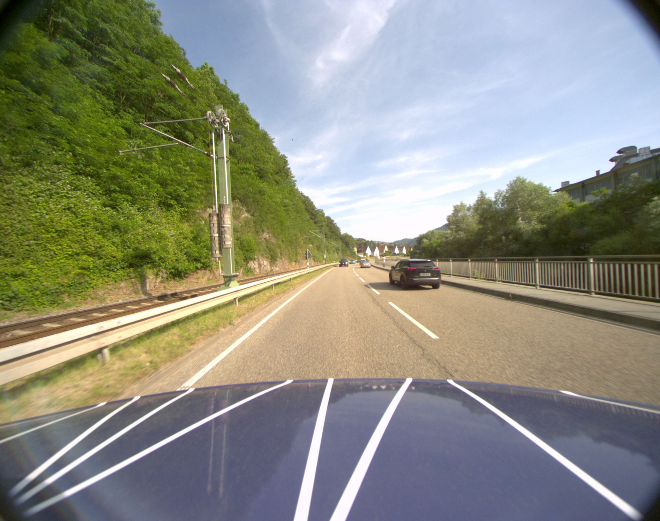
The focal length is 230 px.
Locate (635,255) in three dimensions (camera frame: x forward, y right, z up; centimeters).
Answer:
(1891, 2478, 59)

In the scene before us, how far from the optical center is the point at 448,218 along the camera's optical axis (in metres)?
49.8

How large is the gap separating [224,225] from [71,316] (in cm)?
584

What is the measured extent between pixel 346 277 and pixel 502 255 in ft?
92.4

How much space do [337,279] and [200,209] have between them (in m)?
13.0

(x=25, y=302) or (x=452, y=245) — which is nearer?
(x=25, y=302)

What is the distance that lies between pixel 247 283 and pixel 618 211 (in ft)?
124

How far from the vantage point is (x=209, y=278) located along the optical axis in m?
19.3

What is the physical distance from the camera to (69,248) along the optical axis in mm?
11047

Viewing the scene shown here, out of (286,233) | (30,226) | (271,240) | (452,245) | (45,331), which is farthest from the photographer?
(452,245)

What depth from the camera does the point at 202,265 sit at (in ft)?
59.3

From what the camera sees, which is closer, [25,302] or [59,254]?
[25,302]

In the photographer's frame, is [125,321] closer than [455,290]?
Yes

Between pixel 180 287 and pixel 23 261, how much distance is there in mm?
6968

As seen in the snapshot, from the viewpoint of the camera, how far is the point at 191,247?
17.6 m

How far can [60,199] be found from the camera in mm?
11750

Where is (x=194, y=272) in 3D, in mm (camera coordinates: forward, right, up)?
(17826, -10505, -726)

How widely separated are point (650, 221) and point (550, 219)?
56.5 feet

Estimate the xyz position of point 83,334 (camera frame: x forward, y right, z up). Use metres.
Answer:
(5.99, -6.41, -1.84)

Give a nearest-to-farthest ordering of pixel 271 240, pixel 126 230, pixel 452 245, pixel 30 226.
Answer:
pixel 30 226, pixel 126 230, pixel 271 240, pixel 452 245

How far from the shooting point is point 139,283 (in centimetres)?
1256

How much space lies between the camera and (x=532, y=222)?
106 ft

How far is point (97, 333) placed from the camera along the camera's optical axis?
6.07m
